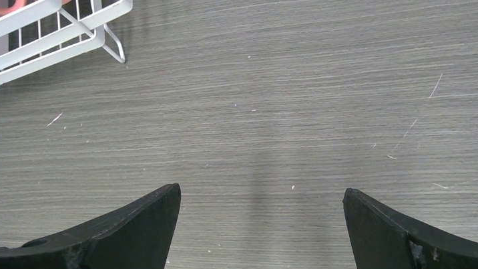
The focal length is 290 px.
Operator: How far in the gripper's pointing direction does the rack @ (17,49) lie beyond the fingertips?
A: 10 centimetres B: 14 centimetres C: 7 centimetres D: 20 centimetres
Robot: D
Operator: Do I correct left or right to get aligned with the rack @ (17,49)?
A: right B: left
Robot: B
